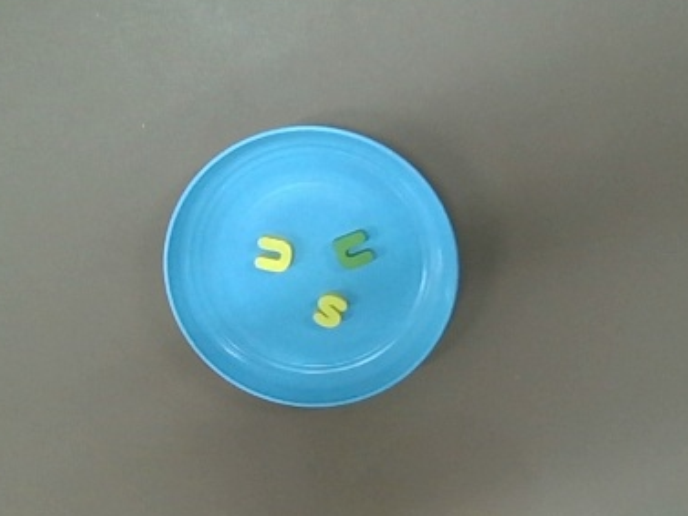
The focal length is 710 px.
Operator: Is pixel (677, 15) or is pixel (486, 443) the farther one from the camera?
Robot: Pixel (486, 443)
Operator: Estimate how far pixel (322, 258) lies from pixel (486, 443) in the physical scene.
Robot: 19.8 centimeters
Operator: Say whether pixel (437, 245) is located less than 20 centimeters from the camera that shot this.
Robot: No
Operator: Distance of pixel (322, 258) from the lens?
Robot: 49.6 centimeters
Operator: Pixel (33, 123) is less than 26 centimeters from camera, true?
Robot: No
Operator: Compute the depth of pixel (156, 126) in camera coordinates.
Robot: 47.7 centimeters
